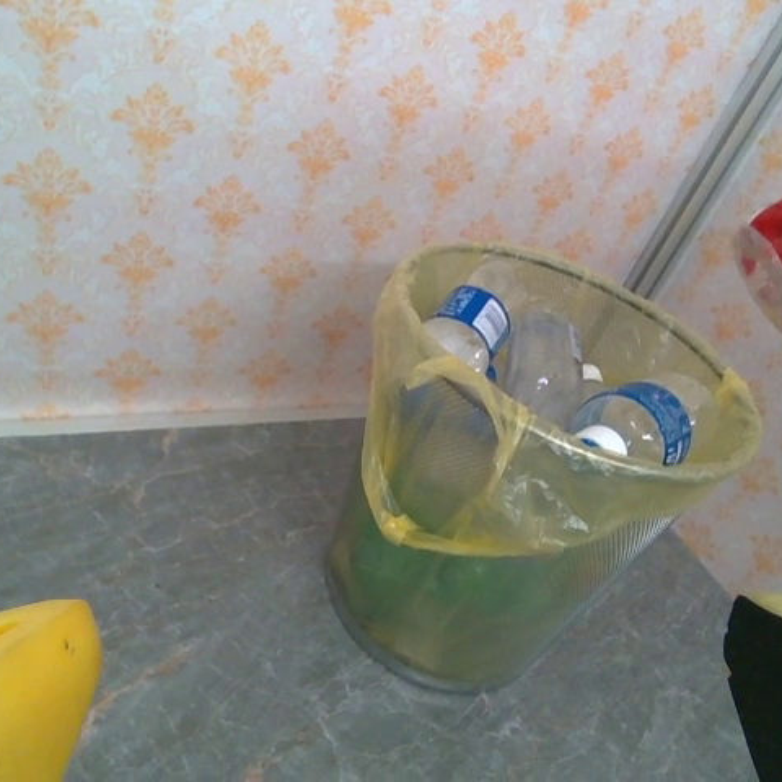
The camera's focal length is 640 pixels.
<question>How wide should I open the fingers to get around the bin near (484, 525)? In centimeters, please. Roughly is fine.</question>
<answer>It measures about 23 cm.</answer>
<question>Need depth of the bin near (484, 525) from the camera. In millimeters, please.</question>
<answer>355 mm, roughly.</answer>
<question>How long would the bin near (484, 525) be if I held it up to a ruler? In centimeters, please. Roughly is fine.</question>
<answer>It measures roughly 36 cm.</answer>
